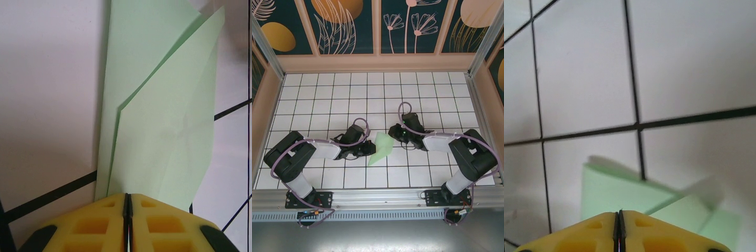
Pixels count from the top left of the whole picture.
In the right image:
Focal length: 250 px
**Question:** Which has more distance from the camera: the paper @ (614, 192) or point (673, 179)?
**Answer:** The paper @ (614, 192).

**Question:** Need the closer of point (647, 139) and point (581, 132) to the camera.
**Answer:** Point (647, 139).

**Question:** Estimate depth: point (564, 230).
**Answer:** 72 mm.

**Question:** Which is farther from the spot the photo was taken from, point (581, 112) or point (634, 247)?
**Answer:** Point (581, 112).

